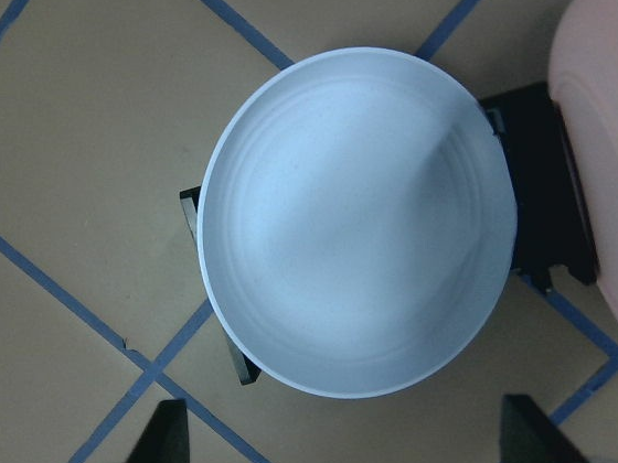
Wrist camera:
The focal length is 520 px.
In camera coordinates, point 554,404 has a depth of 39.8cm.
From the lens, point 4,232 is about 40.8cm away.
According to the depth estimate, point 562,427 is 40.4cm from the camera.
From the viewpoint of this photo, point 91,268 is 40.8cm away.
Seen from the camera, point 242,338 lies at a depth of 31.1cm.
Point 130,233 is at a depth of 39.9cm.
